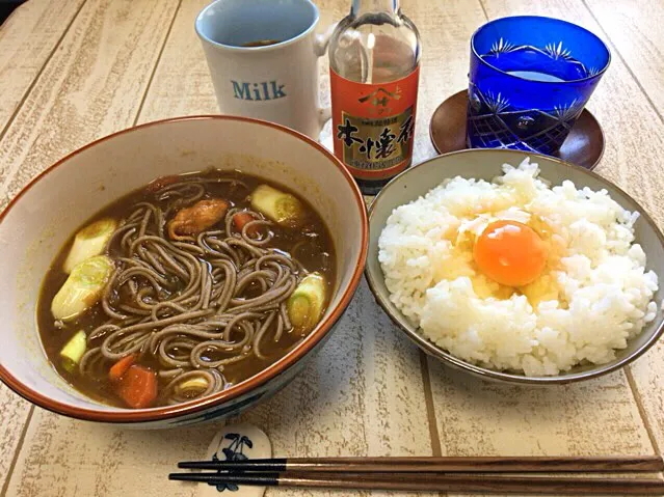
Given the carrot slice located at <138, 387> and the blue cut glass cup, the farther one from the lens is the blue cut glass cup.
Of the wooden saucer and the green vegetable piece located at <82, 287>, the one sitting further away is the wooden saucer.
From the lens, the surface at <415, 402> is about 15 in away.
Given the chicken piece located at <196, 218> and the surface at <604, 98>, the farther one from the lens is the surface at <604, 98>.
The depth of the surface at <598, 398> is 14 in.
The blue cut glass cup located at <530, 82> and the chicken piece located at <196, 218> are 8 in apart.
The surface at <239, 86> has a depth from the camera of 18 in.
